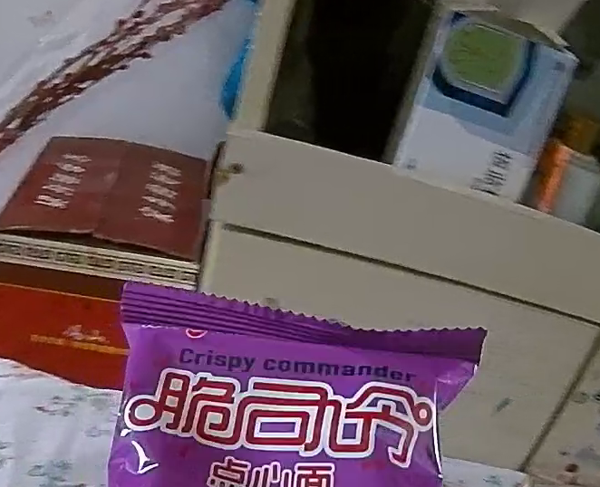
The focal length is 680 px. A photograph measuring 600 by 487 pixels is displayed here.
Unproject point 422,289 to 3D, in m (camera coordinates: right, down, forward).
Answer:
(0.078, 0.028, 0.423)

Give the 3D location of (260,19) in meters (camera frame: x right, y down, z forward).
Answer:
(-0.021, -0.129, 0.371)

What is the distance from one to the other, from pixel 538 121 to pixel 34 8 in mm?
678

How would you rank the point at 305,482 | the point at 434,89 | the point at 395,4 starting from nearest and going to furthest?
the point at 305,482 < the point at 434,89 < the point at 395,4

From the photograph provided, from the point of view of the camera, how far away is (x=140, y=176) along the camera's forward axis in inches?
29.85

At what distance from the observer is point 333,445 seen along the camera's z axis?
0.127 meters

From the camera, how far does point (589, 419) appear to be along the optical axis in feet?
1.531

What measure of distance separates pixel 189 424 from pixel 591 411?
423 millimetres

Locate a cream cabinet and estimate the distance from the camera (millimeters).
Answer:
[557, 310], 430 millimeters

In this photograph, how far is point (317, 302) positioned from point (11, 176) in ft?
1.754

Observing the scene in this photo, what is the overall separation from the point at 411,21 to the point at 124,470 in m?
0.384

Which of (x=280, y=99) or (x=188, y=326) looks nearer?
(x=188, y=326)

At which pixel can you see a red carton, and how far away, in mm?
[92,247], 615 mm

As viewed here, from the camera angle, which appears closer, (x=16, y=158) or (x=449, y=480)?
(x=449, y=480)

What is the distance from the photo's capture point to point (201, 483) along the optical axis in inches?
4.73

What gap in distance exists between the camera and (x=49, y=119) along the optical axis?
804mm

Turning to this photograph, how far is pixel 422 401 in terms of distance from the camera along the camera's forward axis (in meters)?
0.142

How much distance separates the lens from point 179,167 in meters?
0.811

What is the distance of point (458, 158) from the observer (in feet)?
1.329
